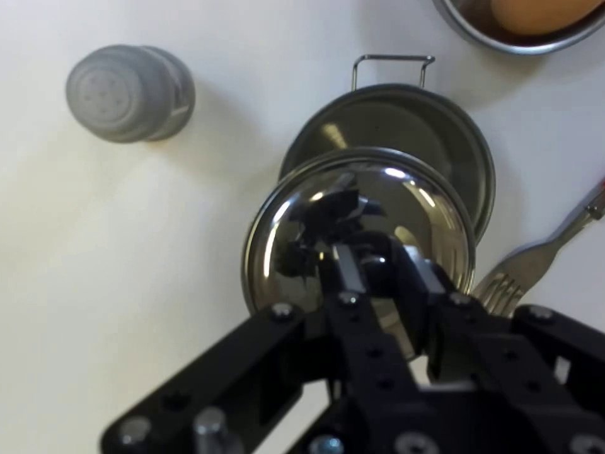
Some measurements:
Is the gap between the camera and the low steel pan near column 418, row 119 smaller than 4.9 inches? Yes or no?

no

Is the gap between the camera and the lid near column 375, row 189 smaller than 15 inches? Yes or no?

yes

Is the gap between the camera and point column 469, row 163 smaller than 4 inches? Yes or no?

no

Is the gap between the camera and the shaker near column 130, row 94 smaller than 12 inches? Yes or no?

yes

Is the gap between the camera and point column 133, row 302 smaller than 6 inches? Yes or no?

no

Is the gap between the camera and point column 208, row 199 smaller than 6 inches? Yes or no?

no

Give me the direct distance from the low steel pan near column 418, row 119 to the shaker near column 130, row 94.

about 5.2 inches

Tell me whether point column 569, row 301 is closer to the camera than point column 445, row 85. Yes or no?

no

